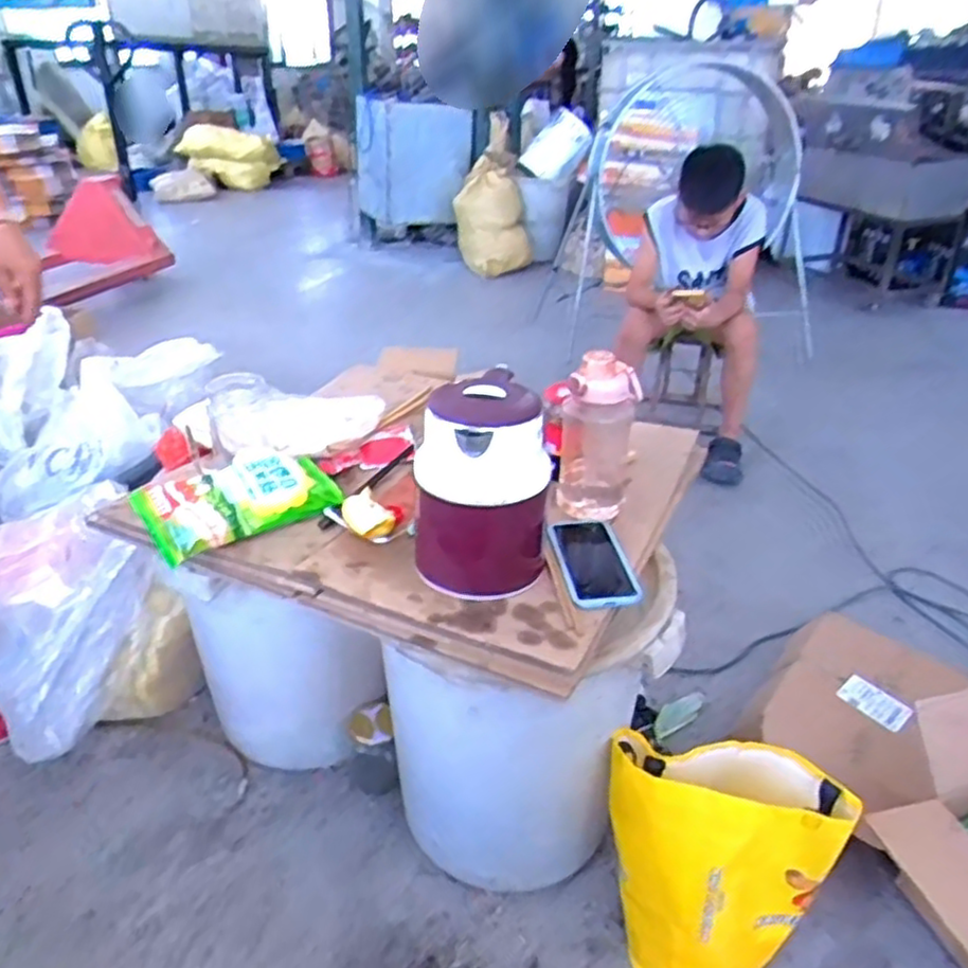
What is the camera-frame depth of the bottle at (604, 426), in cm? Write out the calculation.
Edge pixels: (609, 351), (583, 521)
True size across the line of sight ≈ 22.3 cm
Size in pixels = √((609 - 583)² + (521 - 351)²) = 172 px
Focal length ≈ 750 px
Depth = focal length · true size / size in pixels = 750 · 22.3 / 172 = 97.2 cm
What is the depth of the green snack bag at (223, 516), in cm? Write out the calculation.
Edge pixels: (145, 530), (319, 468)
True size across the line of sight ≈ 24.1 cm
Size in pixels = √((319 - 145)² + (530 - 468)²) = 185 px
Depth = focal length · true size / size in pixels = 750 · 24.1 / 185 = 97.7 cm
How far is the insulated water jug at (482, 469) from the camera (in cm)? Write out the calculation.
Edge pixels: (487, 370), (487, 600)
True size across the line of sight ≈ 26.9 cm
Size in pixels = 600 - 370 = 230 px
Depth = focal length · true size / size in pixels = 750 · 26.9 / 230 = 87.7 cm
